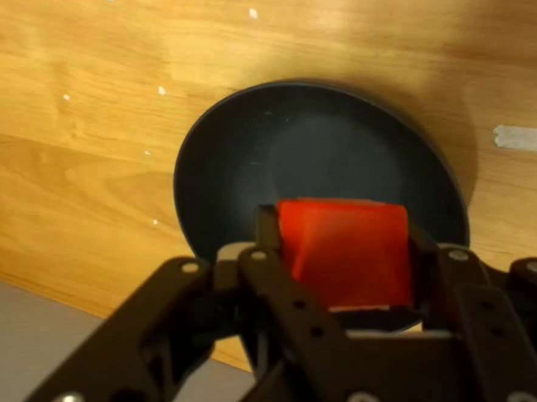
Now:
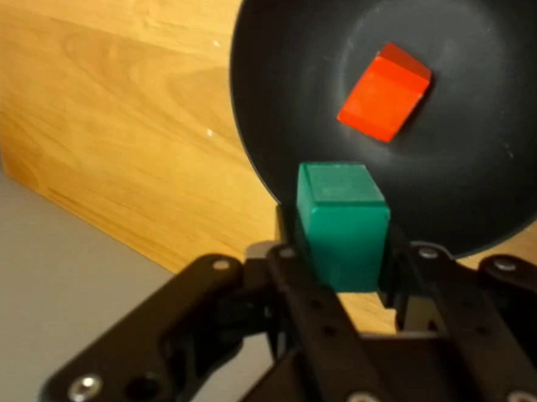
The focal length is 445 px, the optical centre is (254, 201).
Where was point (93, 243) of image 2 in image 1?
[60, 320]
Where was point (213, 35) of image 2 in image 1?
[143, 146]
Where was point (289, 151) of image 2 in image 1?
hidden
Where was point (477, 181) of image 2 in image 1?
hidden
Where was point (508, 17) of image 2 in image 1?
[388, 144]
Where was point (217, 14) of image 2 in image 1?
[144, 129]
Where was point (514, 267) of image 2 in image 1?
on the gripper
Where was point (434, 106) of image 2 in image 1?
hidden
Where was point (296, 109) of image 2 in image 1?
[233, 218]
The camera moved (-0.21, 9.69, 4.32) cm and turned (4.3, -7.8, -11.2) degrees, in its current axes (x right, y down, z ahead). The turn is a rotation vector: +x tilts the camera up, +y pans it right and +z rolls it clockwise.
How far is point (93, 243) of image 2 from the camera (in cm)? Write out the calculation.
In image 1: (60, 320)
Lens distortion: small
Without the rotation = (60, 320) rotated by (-4.3, 7.8, 11.2) degrees = (104, 316)
Parallax in y = 316 - 243 = 73 px
Pixels from centre = 316 - 201 = 115 px
Depth = (focal length * move down - pixels from centre * move ahead) / parallax = (445 * 9.69 - 115 * 4.32) / 73 = (4312.05 - 496.8) / 73 = 3815.25 / 73 = 52.3 cm
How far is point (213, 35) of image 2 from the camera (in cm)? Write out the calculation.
In image 1: (143, 146)
Lens distortion: small
Without the rotation = (143, 146) rotated by (-4.3, 7.8, 11.2) degrees = (215, 166)
Parallax in y = 166 - 35 = 131 px
Pixels from centre = 166 - 201 = -35 px
Depth = (focal length * move down - pixels from centre * move ahead) / parallax = (445 * 9.69 - (-35) * 4.32) / 131 = (4312.05 - (-151.2)) / 131 = 4463.25 / 131 = 34.1 cm
